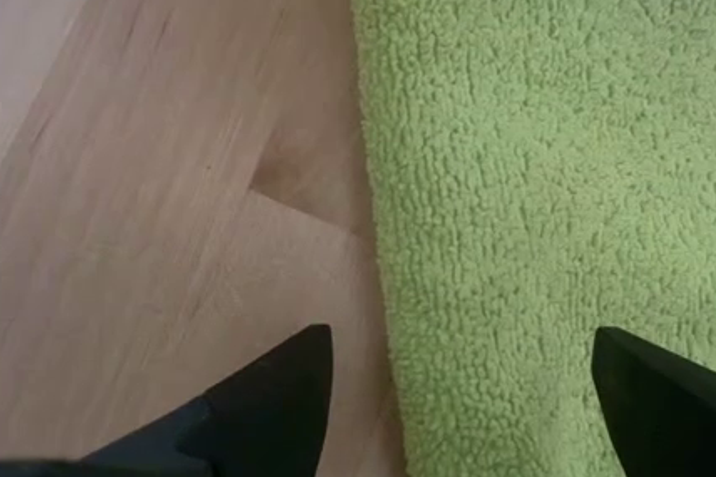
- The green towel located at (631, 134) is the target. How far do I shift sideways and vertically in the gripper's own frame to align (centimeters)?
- The alignment correction needed for the green towel located at (631, 134) in the end effector's frame is 5 cm right and 4 cm up.
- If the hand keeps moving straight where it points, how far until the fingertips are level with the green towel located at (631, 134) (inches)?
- 2 in ahead.
